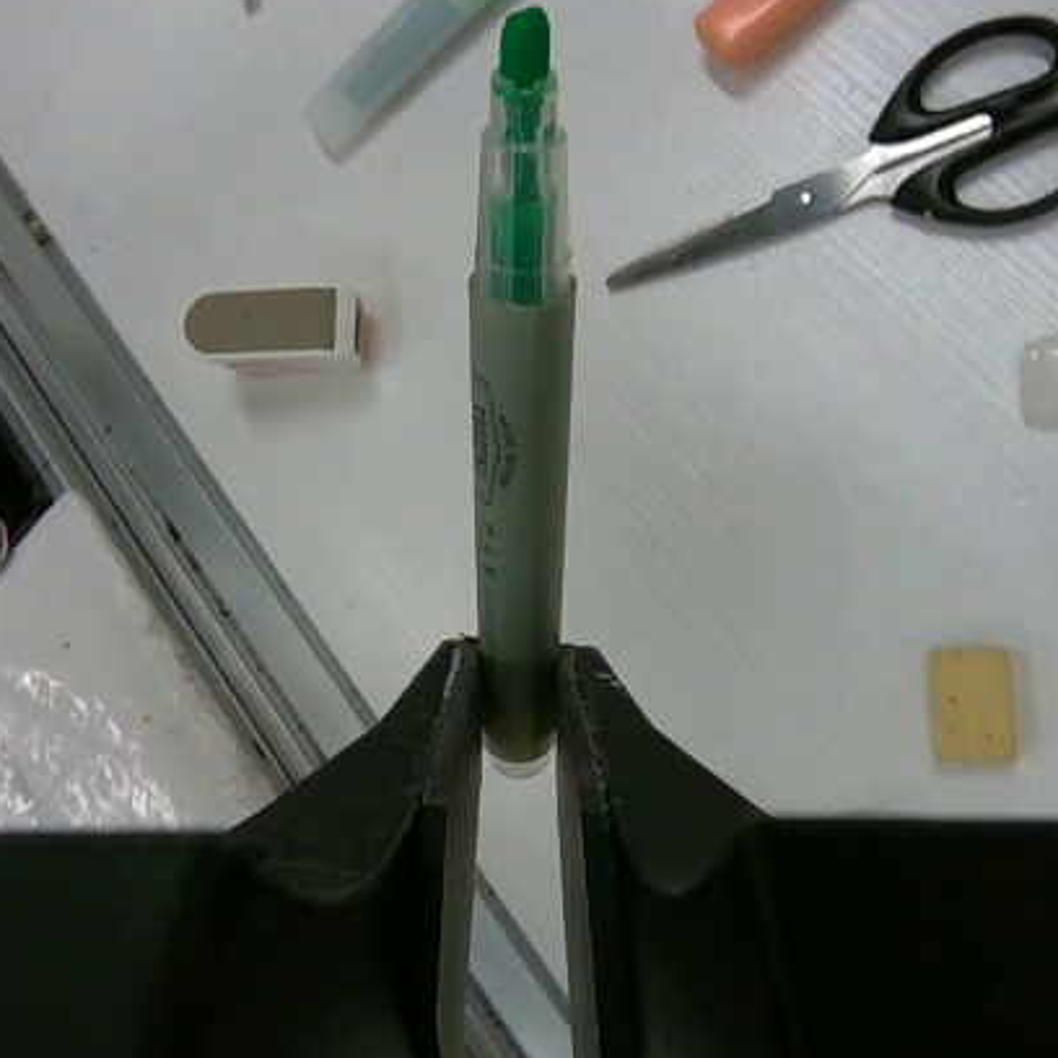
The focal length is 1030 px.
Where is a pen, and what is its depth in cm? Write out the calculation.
Pixel: (522, 286)
Edge pixels: (473, 391), (569, 391)
Span in pixels = 569 − 473 = 96 px
Real span ≈ 1.0 cm
Distance = focal length × real span / span in pixels = 1030 × 1.0 / 96 = 10.7 cm
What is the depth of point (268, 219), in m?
0.417
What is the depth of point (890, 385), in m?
0.319
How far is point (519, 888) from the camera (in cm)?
35.0
